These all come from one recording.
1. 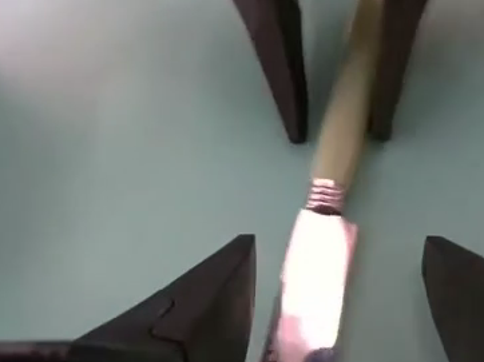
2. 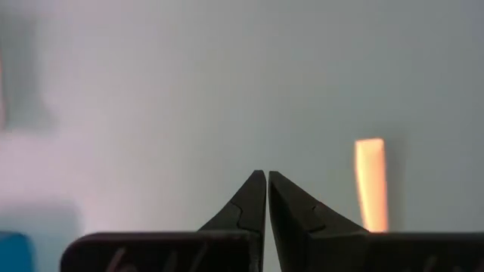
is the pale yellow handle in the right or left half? right
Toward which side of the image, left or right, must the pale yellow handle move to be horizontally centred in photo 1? left
